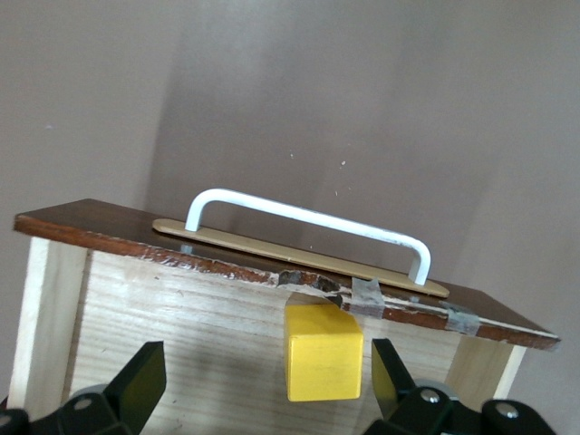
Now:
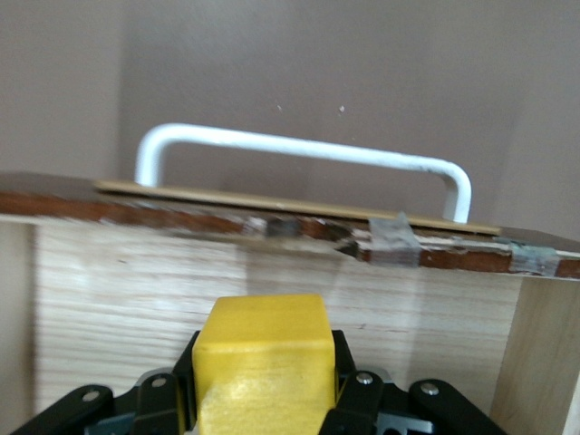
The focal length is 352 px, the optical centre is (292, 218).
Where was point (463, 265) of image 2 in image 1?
[413, 321]
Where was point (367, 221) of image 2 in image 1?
[350, 278]
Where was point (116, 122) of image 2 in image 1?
[152, 149]
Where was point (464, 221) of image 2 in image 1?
[422, 284]
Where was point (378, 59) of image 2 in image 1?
[378, 126]
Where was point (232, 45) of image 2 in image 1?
[259, 100]
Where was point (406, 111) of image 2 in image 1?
[396, 171]
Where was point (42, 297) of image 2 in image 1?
[88, 298]
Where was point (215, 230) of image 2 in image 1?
[244, 278]
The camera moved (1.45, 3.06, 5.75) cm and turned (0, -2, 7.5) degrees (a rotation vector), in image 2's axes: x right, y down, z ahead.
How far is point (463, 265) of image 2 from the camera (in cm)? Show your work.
Match in image 1: (413, 321)
Lens distortion: small
With the camera's turn undone = (413, 321) rotated by (0, 2, -7.5) degrees = (440, 305)
Parallax in y = 305 - 265 = 40 px
Pixels from centre = 305 - 218 = 87 px
Depth = (focal length * move down - pixels from centre * move ahead) / parallax = (352 * 3.06 - 87 * 5.75) / 40 = (1077.12 - 500.25) / 40 = 576.87 / 40 = 14.4 cm
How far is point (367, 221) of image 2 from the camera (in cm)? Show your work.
Match in image 1: (350, 278)
Lens distortion: small
With the camera's turn undone = (350, 278) rotated by (0, 2, -7.5) degrees = (370, 269)
Parallax in y = 269 - 221 = 48 px
Pixels from centre = 269 - 218 = 51 px
Depth = (focal length * move down - pixels from centre * move ahead) / parallax = (352 * 3.06 - 51 * 5.75) / 48 = (1077.12 - 293.25) / 48 = 783.87 / 48 = 16.3 cm
